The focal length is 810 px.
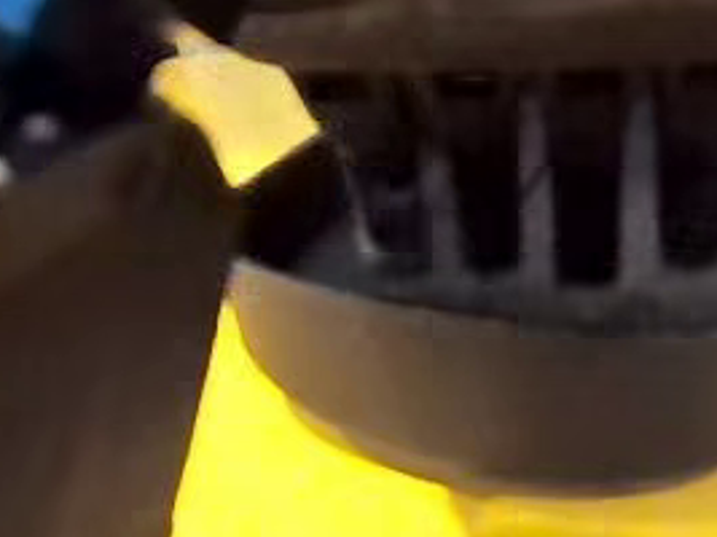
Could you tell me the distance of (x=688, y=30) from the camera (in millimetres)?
67

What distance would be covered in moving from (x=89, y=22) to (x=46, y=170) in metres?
0.012

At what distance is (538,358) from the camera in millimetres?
124

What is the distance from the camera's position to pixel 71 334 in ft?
0.219

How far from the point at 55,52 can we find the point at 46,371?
0.95 inches

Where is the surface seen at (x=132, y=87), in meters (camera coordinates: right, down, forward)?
(-0.017, -0.014, 0.065)

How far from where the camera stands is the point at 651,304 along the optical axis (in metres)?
0.122

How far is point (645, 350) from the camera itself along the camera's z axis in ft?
0.390

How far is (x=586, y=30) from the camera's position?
6.9 cm

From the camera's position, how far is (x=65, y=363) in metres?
0.067

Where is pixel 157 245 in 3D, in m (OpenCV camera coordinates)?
(-0.017, -0.002, 0.072)

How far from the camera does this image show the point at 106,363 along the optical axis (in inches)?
2.80

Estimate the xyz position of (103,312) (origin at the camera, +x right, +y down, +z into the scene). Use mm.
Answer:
(-20, 4, 69)

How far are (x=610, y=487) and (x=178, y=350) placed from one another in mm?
79

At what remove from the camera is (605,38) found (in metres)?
0.070

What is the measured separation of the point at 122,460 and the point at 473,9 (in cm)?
5.0
